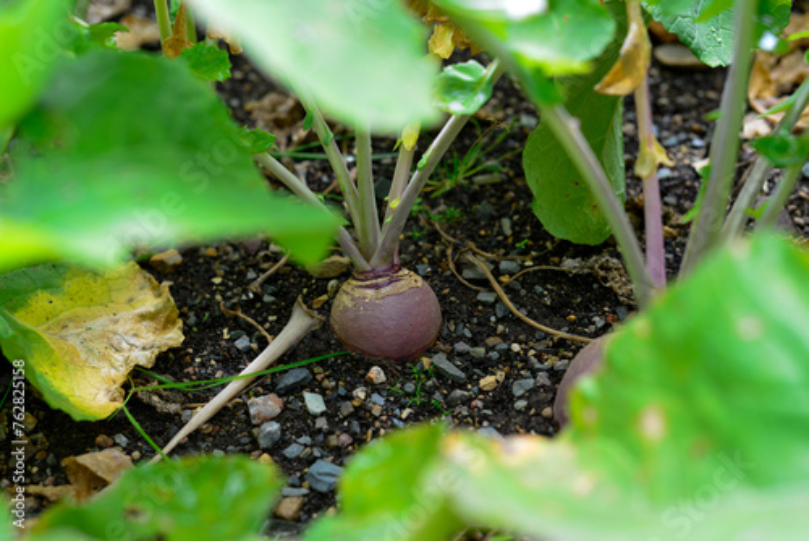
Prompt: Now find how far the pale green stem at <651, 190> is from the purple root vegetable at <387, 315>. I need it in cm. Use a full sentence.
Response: The 3D distance between the purple root vegetable at <387, 315> and the pale green stem at <651, 190> comes to 27.2 centimetres.

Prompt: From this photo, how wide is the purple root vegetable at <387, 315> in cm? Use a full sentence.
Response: Side to side, the width of the purple root vegetable at <387, 315> is about 8.4 centimetres.

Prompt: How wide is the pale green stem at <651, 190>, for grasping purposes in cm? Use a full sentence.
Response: Side to side, the width of the pale green stem at <651, 190> is about 1.2 centimetres.

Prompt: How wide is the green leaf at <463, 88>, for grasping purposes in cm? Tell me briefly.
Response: The green leaf at <463, 88> measures 4.5 centimetres across.

